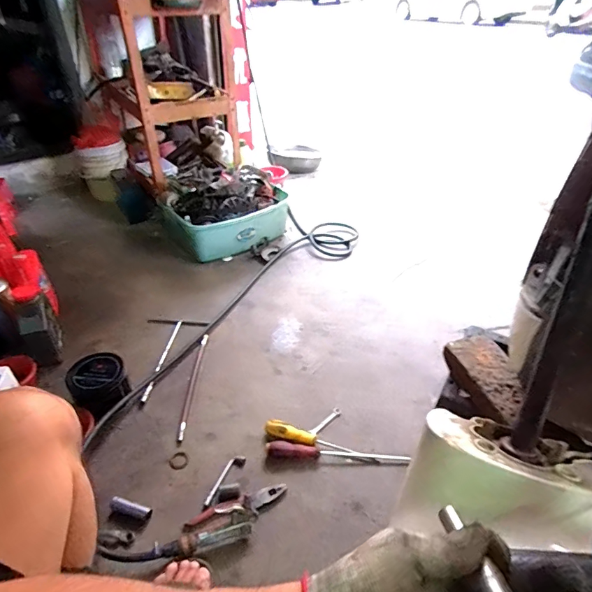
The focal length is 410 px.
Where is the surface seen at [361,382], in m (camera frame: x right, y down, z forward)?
(0.168, 0.225, 1.062)

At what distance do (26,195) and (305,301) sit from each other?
65.43 inches

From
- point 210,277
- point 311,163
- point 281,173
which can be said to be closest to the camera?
point 210,277

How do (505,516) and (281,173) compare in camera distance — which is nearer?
(505,516)

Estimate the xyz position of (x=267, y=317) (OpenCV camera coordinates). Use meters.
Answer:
(-0.089, 0.068, 1.266)

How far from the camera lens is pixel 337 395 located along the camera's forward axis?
101.7cm

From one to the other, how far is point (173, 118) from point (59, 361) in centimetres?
93.8

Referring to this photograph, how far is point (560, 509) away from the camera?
42.0cm

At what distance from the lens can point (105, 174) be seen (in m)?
1.912

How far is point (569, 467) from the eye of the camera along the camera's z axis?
17.83 inches

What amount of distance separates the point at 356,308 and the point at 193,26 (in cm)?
145.9

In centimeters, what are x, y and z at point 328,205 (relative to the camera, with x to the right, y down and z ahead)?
(18.3, -51.5, 236.6)

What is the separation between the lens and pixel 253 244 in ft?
5.216

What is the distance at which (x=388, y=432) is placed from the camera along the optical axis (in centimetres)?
93.0

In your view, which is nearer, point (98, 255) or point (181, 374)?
point (181, 374)

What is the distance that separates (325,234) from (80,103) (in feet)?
4.154

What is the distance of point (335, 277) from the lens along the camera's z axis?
144.8 centimetres

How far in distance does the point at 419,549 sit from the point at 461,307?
1.252 metres

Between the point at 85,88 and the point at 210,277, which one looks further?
the point at 85,88

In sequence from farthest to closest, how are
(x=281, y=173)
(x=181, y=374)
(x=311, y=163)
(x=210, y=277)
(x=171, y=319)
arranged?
(x=311, y=163) > (x=281, y=173) > (x=210, y=277) > (x=171, y=319) > (x=181, y=374)

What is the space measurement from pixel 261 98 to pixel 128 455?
1970mm

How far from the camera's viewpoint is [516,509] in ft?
1.411

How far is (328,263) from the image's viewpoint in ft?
4.974
